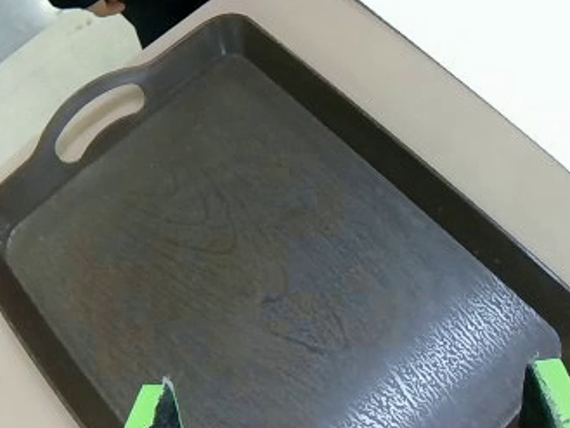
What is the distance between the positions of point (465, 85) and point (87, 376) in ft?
1.13

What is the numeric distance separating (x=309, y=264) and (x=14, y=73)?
5.100 ft

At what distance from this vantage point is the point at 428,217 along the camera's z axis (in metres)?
0.41

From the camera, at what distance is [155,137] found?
1.489ft

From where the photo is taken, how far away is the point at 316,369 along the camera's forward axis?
1.234ft

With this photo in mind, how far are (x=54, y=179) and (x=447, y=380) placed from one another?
1.018 ft

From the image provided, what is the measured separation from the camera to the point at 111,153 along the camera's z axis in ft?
1.48

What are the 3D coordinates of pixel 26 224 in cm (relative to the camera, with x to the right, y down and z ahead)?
(-19.1, 0.8, 43.6)

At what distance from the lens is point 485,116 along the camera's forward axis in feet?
1.46

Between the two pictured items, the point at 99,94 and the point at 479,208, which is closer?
the point at 479,208

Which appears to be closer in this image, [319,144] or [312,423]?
[312,423]

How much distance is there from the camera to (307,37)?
487mm

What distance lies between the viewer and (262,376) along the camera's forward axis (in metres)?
0.38

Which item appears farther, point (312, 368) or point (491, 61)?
point (491, 61)

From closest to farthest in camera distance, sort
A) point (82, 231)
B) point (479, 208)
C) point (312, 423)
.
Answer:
point (312, 423) < point (479, 208) < point (82, 231)

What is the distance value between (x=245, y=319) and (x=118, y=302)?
0.287 feet

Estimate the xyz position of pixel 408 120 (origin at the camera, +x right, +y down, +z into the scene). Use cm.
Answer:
(9.0, -6.9, 44.9)

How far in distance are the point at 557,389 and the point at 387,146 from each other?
319mm

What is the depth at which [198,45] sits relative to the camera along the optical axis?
1.558 ft

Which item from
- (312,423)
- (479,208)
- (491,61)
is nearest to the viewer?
(312,423)

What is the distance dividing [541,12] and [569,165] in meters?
0.15

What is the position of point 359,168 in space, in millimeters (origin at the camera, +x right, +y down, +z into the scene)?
(51, -31, 428)

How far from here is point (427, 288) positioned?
1.276ft
